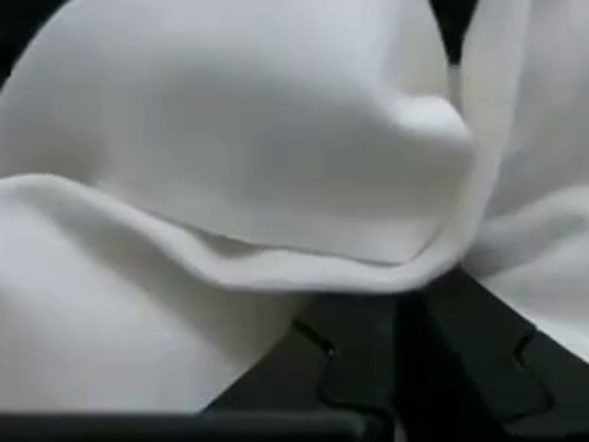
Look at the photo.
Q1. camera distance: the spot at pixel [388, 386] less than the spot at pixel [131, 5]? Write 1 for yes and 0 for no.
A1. 1

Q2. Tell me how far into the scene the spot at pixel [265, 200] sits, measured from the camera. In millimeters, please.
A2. 99

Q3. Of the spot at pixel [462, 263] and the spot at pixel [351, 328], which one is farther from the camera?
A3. spot at pixel [462, 263]

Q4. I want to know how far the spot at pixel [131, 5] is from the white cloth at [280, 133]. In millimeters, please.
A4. 29

